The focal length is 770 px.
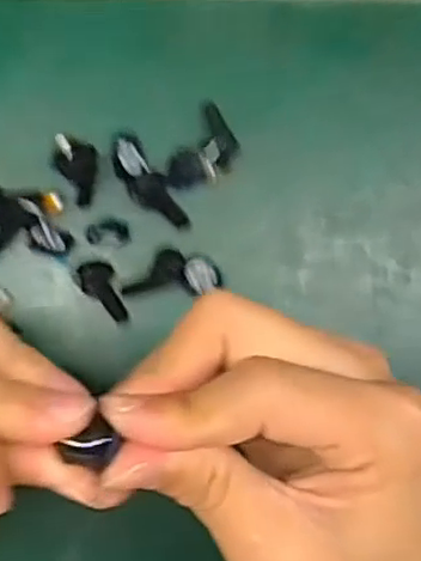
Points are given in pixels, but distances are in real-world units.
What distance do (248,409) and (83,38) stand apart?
20.4 cm

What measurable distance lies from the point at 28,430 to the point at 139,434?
0.029 m

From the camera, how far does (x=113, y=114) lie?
1.099 ft

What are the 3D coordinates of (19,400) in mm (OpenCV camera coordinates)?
(-49, 31, 196)

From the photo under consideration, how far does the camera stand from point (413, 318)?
1.089 ft

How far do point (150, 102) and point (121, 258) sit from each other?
7.2cm

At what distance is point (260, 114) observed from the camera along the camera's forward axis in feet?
1.088

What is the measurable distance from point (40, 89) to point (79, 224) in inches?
2.51

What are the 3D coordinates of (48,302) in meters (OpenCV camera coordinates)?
(-0.067, 0.009, 0.316)

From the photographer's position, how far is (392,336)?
0.330 meters

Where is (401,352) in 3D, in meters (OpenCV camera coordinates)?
(0.081, 0.030, 0.329)

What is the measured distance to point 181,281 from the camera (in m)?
0.320

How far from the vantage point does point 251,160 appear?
0.329 meters

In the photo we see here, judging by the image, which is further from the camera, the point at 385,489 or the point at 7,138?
the point at 7,138

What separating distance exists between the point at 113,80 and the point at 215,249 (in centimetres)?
8.8

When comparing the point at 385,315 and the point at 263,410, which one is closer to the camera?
the point at 263,410

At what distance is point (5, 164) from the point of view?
1.057 ft

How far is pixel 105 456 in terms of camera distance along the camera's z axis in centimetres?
20.3

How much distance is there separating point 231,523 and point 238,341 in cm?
5.0

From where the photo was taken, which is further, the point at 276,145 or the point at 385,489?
the point at 276,145

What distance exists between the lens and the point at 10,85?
32.7 cm
